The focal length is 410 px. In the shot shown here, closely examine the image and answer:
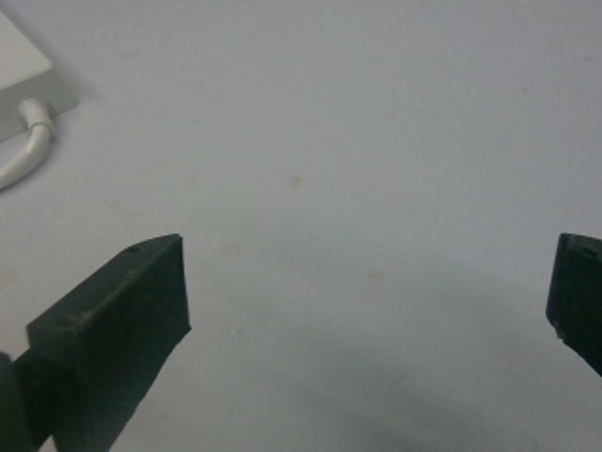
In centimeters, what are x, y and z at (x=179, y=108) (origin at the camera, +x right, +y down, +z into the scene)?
(-6.5, -6.4, 22.6)

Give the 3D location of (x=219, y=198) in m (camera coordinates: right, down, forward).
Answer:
(-0.035, -0.012, 0.182)

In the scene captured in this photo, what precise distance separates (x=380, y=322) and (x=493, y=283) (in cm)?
4.4

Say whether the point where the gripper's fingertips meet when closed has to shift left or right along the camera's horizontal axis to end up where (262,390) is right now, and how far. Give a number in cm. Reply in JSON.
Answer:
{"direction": "left", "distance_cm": 2.8}

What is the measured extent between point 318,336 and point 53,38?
28.7 cm

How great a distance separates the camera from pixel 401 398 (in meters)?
0.124

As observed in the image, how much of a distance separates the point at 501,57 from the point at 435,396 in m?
0.199

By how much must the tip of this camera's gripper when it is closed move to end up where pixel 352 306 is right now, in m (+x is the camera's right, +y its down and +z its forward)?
(0.002, 0.022, 0.033)

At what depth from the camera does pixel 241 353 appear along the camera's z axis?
13.8 cm

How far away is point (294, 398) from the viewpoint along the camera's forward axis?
5.02 inches

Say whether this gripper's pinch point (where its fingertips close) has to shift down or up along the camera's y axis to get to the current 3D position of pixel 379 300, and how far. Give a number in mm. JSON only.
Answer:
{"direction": "down", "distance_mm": 20}

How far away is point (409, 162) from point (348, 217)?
0.138ft

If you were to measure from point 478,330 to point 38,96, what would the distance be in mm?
237

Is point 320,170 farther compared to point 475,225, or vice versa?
point 320,170

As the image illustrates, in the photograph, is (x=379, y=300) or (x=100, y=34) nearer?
(x=379, y=300)

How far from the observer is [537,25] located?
247 mm

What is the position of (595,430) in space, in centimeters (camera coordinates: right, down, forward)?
(8.5, 5.9, 11.2)

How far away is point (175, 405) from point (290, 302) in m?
0.049

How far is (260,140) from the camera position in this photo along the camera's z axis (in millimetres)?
203

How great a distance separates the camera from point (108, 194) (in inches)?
7.50

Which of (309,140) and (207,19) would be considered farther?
(207,19)

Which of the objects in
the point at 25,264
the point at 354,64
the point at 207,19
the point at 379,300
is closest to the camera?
the point at 379,300

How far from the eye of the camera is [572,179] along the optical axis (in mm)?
169

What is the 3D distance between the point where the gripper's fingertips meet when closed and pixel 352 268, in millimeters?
43

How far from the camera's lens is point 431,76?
0.733 feet

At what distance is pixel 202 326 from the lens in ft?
0.478

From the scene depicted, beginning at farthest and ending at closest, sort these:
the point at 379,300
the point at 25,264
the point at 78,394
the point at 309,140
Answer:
the point at 309,140, the point at 25,264, the point at 379,300, the point at 78,394
